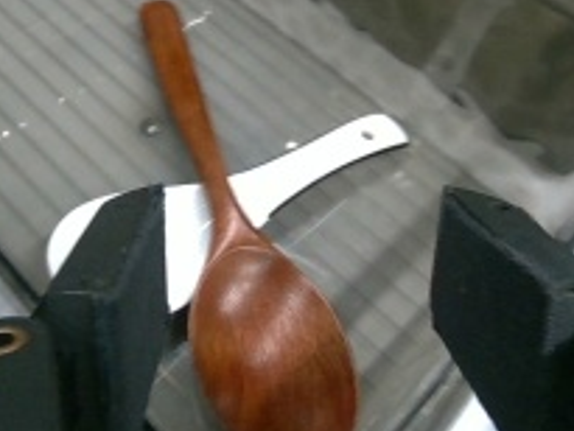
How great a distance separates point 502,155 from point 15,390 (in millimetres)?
215

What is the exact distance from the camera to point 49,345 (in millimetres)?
66

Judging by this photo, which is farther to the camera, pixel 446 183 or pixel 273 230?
pixel 446 183

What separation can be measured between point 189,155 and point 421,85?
0.309ft

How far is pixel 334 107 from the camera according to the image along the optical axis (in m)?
0.239

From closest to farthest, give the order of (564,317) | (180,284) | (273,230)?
(564,317) → (180,284) → (273,230)

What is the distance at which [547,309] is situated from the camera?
70 mm

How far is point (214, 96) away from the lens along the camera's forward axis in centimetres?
23.3

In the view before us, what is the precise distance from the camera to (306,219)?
21.2 cm

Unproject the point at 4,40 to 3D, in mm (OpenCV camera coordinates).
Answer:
(-113, -70, 234)

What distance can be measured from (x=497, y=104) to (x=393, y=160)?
1.67 inches

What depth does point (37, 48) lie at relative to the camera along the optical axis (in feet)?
0.767

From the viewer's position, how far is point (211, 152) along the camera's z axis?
0.683ft

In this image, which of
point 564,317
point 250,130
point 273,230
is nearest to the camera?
point 564,317

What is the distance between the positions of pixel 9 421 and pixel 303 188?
16.3cm

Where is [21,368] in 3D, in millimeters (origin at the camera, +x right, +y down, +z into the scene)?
(-28, 16, 62)

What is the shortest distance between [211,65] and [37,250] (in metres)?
0.100

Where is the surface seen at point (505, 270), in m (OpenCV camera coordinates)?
(0.027, 0.007, 0.079)

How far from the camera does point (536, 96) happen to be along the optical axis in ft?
0.711

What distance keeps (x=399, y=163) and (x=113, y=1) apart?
0.138m

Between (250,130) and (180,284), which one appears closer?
(180,284)

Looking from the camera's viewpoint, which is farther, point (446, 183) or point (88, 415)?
point (446, 183)

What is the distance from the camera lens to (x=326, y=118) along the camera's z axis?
23.6 cm
